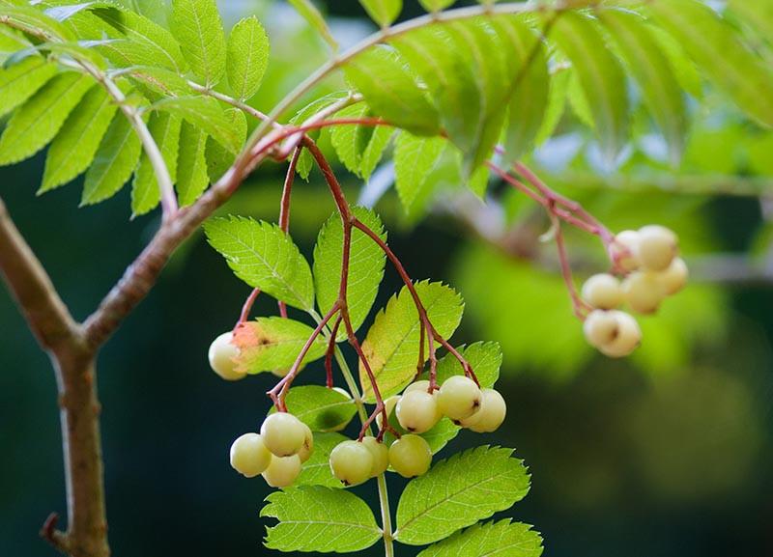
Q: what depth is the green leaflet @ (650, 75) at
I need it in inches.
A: That's 10.7 inches.
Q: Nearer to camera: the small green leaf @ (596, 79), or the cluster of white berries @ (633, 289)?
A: The small green leaf is the nearer one.
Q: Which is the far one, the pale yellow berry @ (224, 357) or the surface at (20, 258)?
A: The pale yellow berry @ (224, 357) sits farther back.
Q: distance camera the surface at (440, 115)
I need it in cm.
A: 27.4 centimeters or so.
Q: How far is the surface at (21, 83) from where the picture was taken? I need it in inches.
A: The depth is 12.7 inches.
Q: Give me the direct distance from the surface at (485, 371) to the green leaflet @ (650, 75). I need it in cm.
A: Roughly 7.4 centimeters.
